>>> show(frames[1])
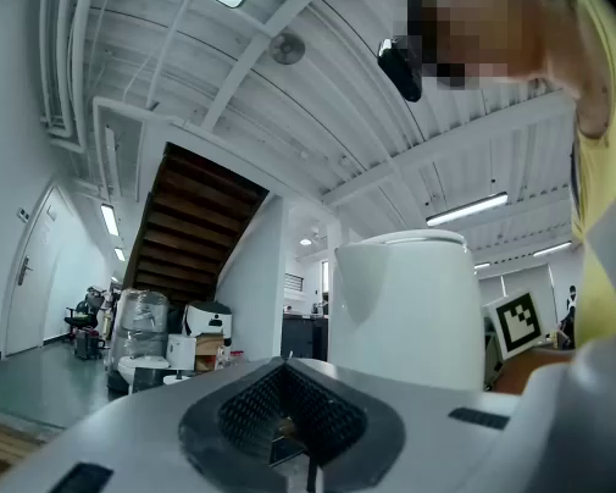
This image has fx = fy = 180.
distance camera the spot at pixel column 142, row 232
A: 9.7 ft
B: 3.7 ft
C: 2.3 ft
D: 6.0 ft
D
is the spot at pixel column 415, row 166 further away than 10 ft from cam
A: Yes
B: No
B
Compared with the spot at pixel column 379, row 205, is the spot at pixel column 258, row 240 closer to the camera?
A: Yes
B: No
A
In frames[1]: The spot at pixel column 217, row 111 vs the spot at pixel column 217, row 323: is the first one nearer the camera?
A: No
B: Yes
B
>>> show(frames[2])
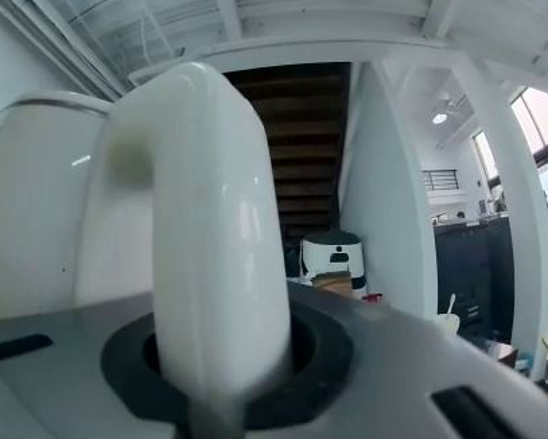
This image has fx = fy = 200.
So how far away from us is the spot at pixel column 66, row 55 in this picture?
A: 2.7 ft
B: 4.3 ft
A
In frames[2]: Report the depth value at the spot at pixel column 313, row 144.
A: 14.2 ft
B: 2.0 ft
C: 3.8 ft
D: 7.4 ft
D
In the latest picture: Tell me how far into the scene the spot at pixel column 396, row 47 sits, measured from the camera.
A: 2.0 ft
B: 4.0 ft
B
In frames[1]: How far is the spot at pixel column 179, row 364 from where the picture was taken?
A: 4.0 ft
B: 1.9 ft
A
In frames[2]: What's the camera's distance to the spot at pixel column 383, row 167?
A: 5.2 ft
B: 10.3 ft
A
